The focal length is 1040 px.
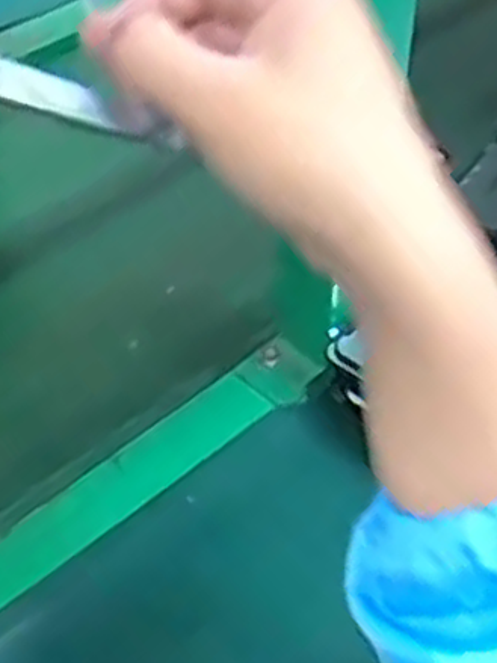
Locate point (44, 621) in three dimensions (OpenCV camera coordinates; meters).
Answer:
(-0.091, 0.129, 0.465)

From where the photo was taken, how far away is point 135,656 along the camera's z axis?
0.449 meters

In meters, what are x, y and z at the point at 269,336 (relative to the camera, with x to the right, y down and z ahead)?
(0.012, 0.002, 0.586)

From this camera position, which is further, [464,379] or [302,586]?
[302,586]

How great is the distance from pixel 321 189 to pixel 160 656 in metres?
0.238

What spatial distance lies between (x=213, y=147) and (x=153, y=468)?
255 millimetres

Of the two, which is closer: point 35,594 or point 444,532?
point 444,532

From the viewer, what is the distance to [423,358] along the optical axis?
314 mm

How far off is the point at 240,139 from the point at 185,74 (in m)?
0.026

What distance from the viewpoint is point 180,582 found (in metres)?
0.481

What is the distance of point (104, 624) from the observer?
462 millimetres

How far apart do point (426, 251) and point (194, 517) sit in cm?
24.7

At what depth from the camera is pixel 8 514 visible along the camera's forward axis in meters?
0.536

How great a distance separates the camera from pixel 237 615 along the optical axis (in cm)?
45.9

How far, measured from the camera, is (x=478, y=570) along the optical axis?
1.027 feet

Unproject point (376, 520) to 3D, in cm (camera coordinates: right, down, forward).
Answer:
(4.3, 6.3, 35.0)

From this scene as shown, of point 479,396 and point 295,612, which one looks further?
point 295,612

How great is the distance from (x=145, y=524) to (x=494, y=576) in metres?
0.233

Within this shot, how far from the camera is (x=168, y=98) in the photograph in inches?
12.30

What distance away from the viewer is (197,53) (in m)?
0.309

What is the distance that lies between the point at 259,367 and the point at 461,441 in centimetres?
26.6
